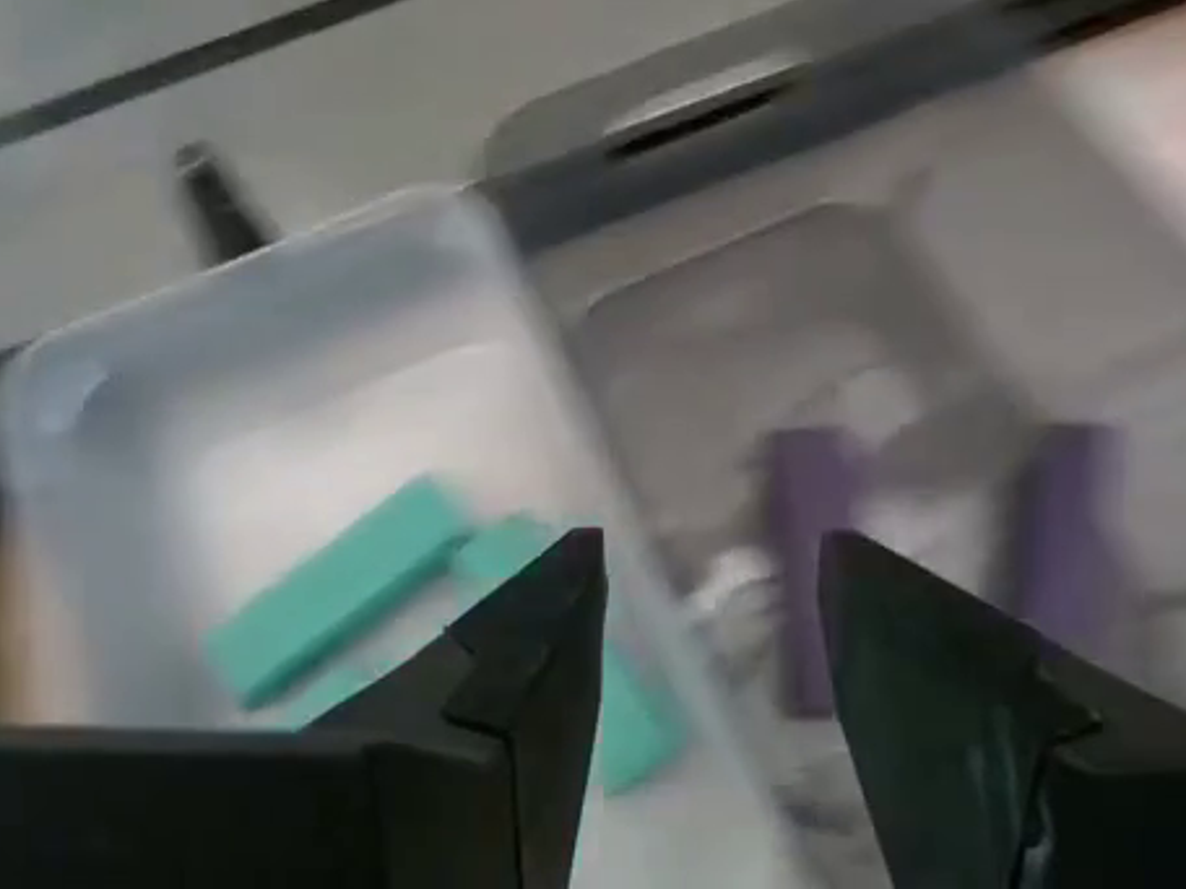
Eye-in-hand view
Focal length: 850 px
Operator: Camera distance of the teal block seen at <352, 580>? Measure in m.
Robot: 0.229
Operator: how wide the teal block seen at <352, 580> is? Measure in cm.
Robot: 2.5
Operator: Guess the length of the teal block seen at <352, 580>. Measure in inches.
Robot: 3.1
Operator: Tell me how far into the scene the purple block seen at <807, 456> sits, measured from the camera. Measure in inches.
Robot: 9.4
